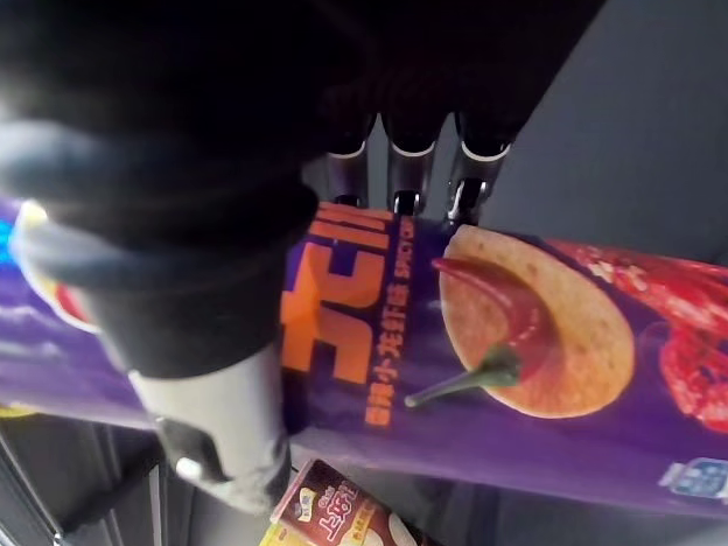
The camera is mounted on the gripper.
Say the depth of point (34, 316). Give it in inches. -> 3.3
For this image, determine the depth of point (483, 399). Give it in inches. -> 3.4
How far would I have to move to get from point (694, 350) to point (489, 355) in a straight line in inches? -> 2.2
In the actual world, point (531, 93) is how far from point (292, 377) in inches? -> 3.3
How far is point (531, 93) from me, looking through this camera in inches? -> 3.0
Now find how far point (502, 105) is from point (483, 399). Give it in inches. -> 2.7
Along the viewing direction, how far away is point (489, 355) in inches? -> 3.5
